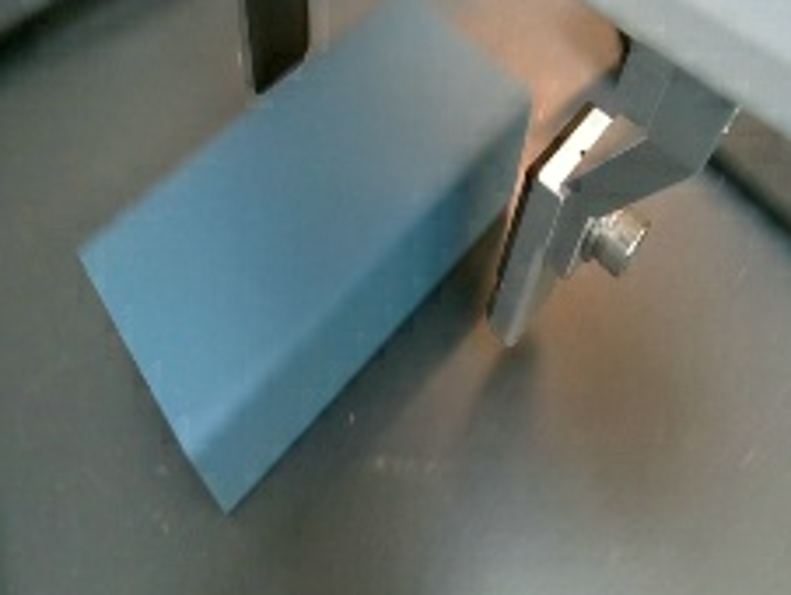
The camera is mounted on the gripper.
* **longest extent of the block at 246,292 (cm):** 10
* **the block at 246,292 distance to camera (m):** 0.11
